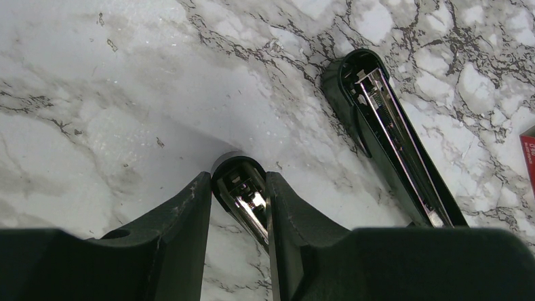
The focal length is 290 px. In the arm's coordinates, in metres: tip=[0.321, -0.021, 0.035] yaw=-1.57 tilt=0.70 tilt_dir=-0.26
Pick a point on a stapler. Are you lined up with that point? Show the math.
Stapler: pixel (241, 190)
Going straight down, the gripper lands at: (238, 175)
Offset right in the image ≈ 0.001 m
Offset up in the image ≈ -0.007 m
Image right, in the arm's axes = (cos(yaw), sin(yaw)) = (cos(-1.57), sin(-1.57)) = (0.001, -1.000)
Image up, in the arm's axes = (-sin(yaw), cos(yaw)) = (1.000, 0.001)
Move = offset right · image right + offset up · image up = 0.001 · (0.001, -1.000) + (-0.007) · (1.000, 0.001) = (-0.007, -0.001) m
New position = tip + move = (0.321, -0.021) + (-0.007, -0.001) = (0.314, -0.022) m
Distance to move = √((-0.007)² + (-0.001)²) = 0.007 m
Lined up (within 0.02 m)? 0.007 < 0.02, so yes
